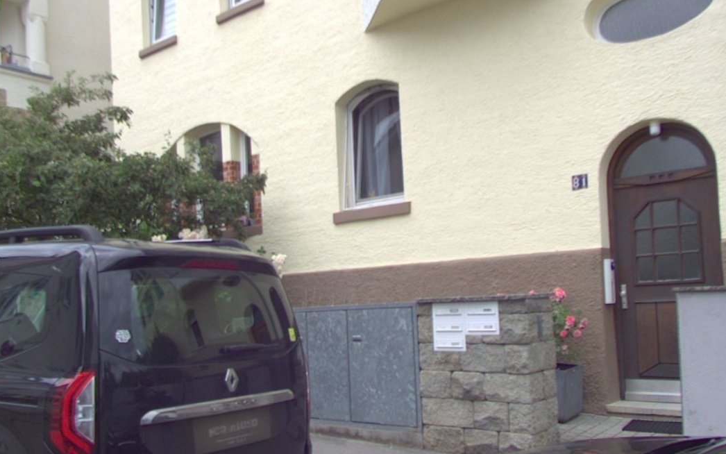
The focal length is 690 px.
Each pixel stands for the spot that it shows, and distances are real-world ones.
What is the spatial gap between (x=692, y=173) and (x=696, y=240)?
624 mm

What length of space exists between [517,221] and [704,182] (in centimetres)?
180

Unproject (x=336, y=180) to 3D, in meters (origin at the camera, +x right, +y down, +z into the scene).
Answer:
(-0.36, -0.58, 9.20)

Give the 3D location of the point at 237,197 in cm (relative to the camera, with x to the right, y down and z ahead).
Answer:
(-160, -36, 877)

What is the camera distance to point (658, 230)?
7.10 metres

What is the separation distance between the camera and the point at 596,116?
7.22 metres

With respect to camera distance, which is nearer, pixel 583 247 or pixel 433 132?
pixel 583 247

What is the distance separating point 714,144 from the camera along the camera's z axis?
22.2 feet

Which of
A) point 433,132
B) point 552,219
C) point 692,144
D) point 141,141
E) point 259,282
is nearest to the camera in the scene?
point 259,282

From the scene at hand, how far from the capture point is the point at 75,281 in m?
3.01

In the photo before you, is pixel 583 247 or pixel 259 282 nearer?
pixel 259 282

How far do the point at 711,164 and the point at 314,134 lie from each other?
479 cm

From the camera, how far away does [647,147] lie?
7.21 metres

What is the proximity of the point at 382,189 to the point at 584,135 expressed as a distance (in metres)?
2.89

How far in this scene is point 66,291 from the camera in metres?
2.94

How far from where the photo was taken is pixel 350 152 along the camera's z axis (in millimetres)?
9362

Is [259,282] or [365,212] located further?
[365,212]

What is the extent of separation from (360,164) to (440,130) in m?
1.67

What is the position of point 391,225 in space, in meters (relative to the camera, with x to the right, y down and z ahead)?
(0.35, -0.02, 8.61)

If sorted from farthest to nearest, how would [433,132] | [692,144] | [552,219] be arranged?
[433,132] → [552,219] → [692,144]

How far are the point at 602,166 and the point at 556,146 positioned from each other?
21.0 inches

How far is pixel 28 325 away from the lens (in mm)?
3428

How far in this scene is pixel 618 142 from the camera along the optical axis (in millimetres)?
7200
